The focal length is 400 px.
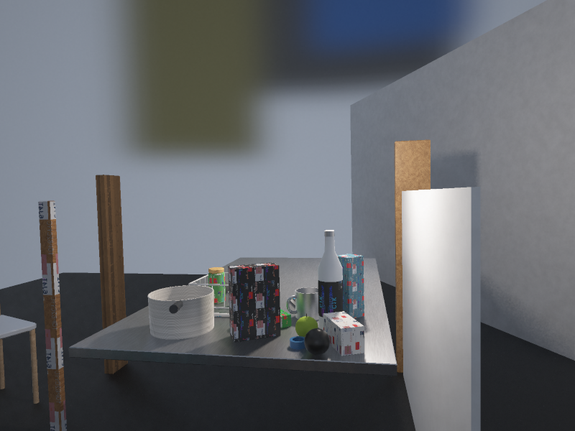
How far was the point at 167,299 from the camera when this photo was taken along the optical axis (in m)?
1.340

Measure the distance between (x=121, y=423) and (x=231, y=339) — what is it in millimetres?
1375

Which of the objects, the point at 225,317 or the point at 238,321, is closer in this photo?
the point at 238,321

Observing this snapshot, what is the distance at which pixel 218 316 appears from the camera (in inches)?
54.52

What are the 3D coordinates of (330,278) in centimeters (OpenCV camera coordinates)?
(12.8, 18.8, 120.7)

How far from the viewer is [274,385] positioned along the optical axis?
97.83 inches

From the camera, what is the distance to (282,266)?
7.651 feet

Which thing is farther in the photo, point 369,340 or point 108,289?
point 108,289

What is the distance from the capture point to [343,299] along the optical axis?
52.64 inches

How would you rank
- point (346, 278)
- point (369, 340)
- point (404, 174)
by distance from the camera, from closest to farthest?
point (369, 340), point (346, 278), point (404, 174)

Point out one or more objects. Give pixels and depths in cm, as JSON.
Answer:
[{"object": "bottle", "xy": [329, 280], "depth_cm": 120.8}, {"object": "jar", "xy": [217, 279], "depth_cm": 154.7}, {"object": "box", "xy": [353, 284], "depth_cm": 132.6}]

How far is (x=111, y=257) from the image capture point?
8.814ft

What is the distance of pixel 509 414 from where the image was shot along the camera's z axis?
2107 millimetres

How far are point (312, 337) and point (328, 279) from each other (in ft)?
0.765

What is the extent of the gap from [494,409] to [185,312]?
6.135 ft

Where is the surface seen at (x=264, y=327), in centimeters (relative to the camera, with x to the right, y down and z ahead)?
(-6.8, 32.4, 117.0)

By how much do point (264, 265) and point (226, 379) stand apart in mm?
1692

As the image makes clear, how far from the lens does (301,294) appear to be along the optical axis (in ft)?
4.352
